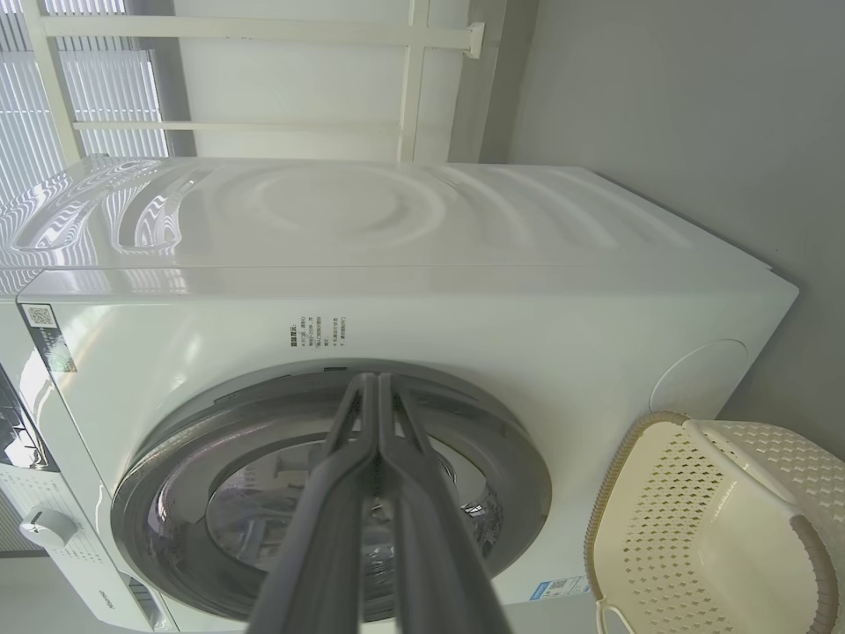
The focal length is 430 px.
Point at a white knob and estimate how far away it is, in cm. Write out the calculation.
Position in the image: (47, 527)
Endpoints: (26, 516), (68, 540)
Span in the image = sqrt((68 - 26)^2 + (540 - 516)^2) = 48 px
Actual span: about 5.1 cm
Distance from the camera = focal length * actual span / span in the image = 430 * 5.1 / 48 = 45.7 cm
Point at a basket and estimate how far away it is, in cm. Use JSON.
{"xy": [751, 542], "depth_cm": 44.2}
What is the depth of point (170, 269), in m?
0.352
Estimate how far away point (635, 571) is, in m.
0.506
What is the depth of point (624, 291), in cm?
35.7
